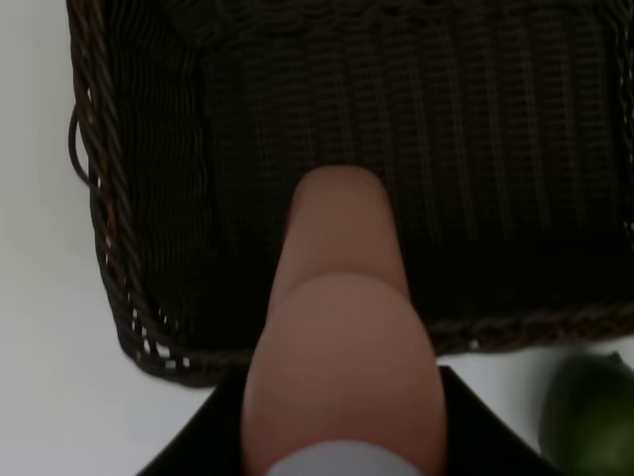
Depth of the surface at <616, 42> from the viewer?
I'd say 33.8 centimeters.
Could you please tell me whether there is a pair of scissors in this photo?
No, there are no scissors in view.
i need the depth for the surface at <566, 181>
I'd say 34.7 centimeters.
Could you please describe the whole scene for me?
A dark brown woven basket with a braided rim sits on a pale surface. A smooth pinkish-brown piece, apparently part of the gripper, extends over it from the bottom of the view. A rounded dark green object is partly visible in the lower right corner, outside the basket.
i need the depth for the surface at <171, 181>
29.9 centimeters or so.
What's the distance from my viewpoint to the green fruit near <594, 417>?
Estimated at 31.4 centimeters.
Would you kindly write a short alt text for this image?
A wrist-camera view of a pinkish-brown gripper part reaching over a dark woven basket on a pale surface.
